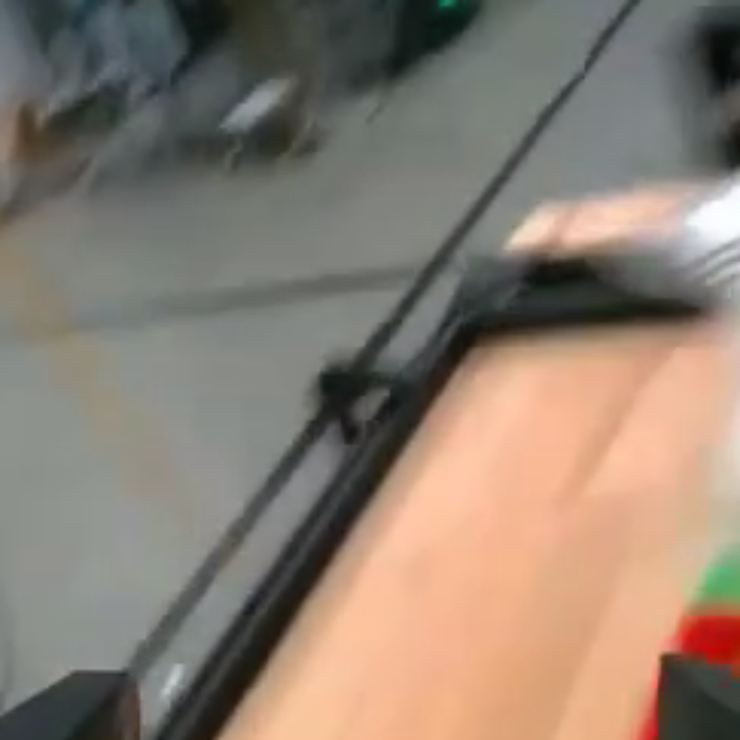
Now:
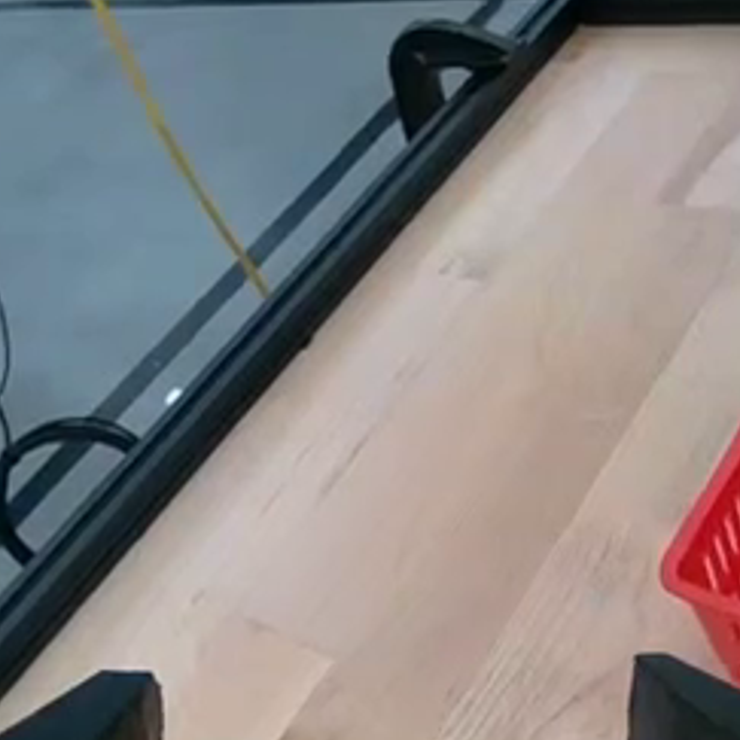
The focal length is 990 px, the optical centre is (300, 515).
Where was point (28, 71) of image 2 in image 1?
[13, 392]
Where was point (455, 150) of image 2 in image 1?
[380, 466]
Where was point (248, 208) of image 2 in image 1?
[226, 493]
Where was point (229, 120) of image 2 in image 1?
[201, 414]
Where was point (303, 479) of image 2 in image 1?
out of view
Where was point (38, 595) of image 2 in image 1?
out of view
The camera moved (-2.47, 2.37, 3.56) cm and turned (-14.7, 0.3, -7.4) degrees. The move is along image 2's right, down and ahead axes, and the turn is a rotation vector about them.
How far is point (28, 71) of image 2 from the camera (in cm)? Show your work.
Same point in image 1: (13, 392)
Lens distortion: small
With the camera's turn undone = (13, 392) rotated by (14.7, -0.3, 7.4) degrees = (23, 79)
Shift in y = 79 - 71 = 8 px, too small to triangulate
Depth by eye ≈ 323.7 cm
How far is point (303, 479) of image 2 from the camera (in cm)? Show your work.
Same point in image 1: out of view, so can't triangulate
Depth by eye ≈ 40.0 cm
